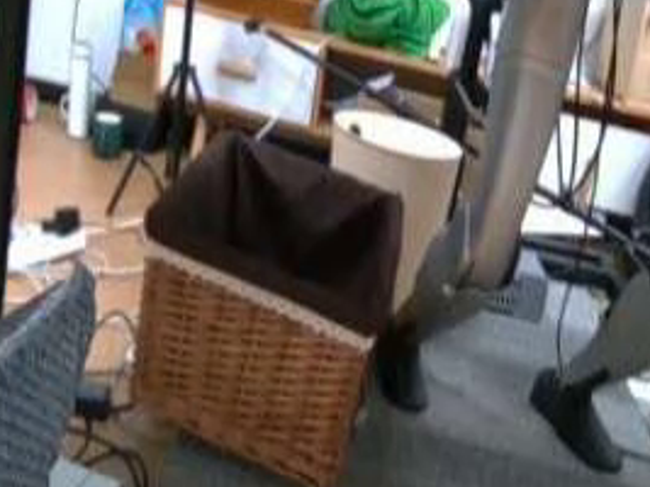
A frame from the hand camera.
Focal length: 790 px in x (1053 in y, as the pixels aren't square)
Give the true size of the wicker basket at (x=242, y=366) along its longest axis. No need to be exact.
Approximately 290 millimetres.

Distance of the wicker basket at (x=242, y=366) from the lens? No need to be exact.
Depth: 1008 millimetres.

